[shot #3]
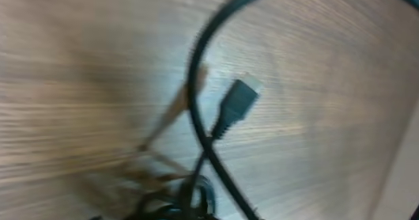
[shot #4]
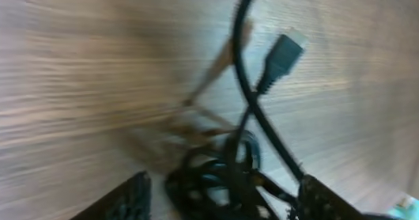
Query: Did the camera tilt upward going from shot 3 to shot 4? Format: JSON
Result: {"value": "no"}
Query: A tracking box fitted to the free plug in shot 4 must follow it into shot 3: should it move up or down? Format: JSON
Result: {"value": "down"}
